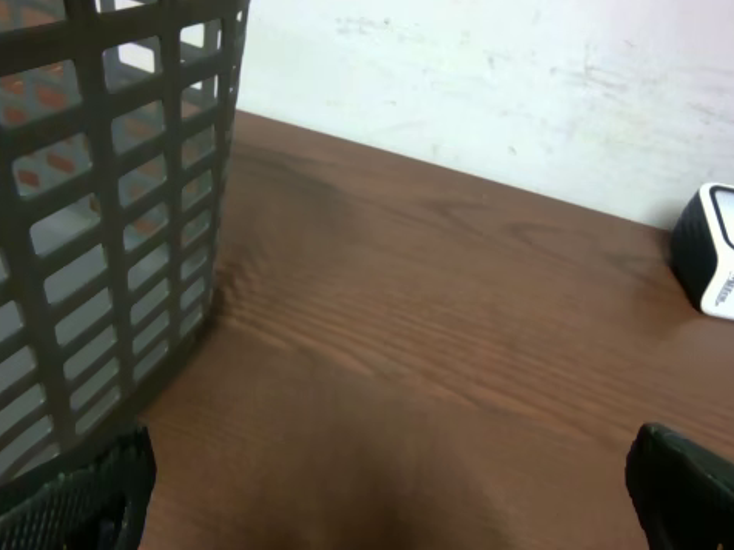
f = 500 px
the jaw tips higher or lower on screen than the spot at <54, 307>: Lower.
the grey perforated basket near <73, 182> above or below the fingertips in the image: Above.
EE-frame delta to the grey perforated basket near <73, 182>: Left 102 mm, up 28 mm and forward 87 mm.
